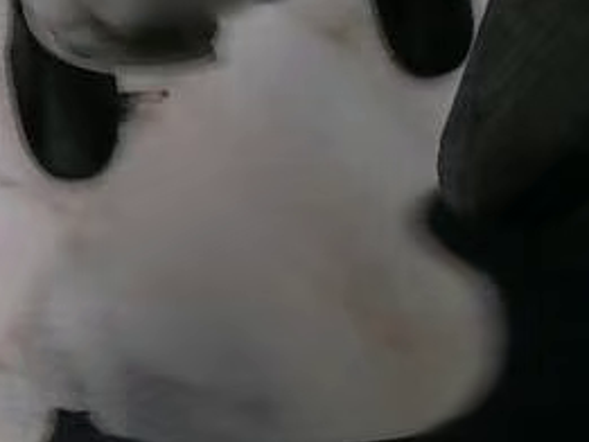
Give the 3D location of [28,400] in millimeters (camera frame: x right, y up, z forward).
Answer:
(-165, -112, 543)

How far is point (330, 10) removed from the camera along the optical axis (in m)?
0.603

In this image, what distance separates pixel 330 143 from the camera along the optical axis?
1.970ft

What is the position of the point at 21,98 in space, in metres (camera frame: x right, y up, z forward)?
(-0.165, 0.075, 0.536)

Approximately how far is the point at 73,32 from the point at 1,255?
0.258 m

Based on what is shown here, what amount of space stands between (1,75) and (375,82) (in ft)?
0.785

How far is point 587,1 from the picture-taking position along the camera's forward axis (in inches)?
3.19

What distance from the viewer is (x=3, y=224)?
543 mm

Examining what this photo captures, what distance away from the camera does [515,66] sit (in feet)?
0.301

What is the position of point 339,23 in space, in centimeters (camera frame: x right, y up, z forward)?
(2.7, 12.6, 60.4)

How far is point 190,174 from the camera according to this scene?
1.889 feet

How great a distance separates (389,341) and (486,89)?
0.518 meters

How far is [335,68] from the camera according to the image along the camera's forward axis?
603 mm

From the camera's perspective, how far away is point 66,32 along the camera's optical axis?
332 millimetres

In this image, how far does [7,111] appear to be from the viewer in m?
0.544
